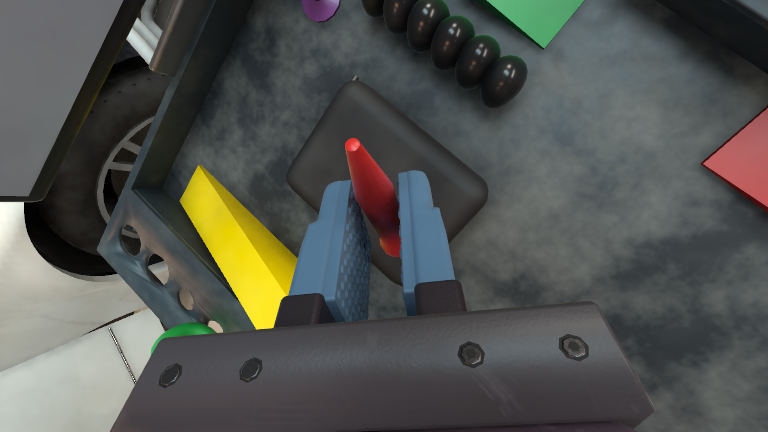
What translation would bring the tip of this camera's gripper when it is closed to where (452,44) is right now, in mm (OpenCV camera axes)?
(40, -97, 53)

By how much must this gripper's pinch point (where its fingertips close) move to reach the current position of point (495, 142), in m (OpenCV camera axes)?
(0.075, -0.048, 0.082)

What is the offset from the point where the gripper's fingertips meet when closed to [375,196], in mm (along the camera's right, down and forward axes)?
(-2, -5, -28)

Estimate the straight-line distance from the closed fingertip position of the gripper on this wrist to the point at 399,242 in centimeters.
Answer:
3.0

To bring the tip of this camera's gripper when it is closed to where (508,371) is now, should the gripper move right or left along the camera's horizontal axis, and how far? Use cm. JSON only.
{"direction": "right", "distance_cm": 2.2}

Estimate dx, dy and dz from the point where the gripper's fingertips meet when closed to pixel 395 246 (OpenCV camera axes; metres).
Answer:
(0.006, 0.017, 0.029)

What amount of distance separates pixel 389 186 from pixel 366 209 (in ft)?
0.040

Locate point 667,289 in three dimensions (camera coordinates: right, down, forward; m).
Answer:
(0.174, 0.045, 0.196)

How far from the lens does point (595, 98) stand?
0.193 m

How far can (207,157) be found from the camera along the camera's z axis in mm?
293

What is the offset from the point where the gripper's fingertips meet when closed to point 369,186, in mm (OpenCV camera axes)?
(-4, -8, -34)

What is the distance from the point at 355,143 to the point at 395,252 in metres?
0.093

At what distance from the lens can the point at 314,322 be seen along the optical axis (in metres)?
0.076

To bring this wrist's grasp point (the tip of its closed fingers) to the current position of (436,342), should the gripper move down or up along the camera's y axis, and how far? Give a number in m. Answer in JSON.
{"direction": "down", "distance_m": 0.026}

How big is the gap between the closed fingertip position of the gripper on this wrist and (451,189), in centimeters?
7.1

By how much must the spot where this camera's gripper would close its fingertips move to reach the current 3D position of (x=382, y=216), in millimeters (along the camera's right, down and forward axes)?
(0, 2, -14)

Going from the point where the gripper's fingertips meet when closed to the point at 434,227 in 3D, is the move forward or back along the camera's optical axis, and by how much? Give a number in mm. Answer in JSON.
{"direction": "back", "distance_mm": 39}

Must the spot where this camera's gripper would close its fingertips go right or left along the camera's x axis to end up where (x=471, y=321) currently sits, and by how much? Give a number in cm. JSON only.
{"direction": "right", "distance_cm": 1.8}

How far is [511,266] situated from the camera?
8.77 inches
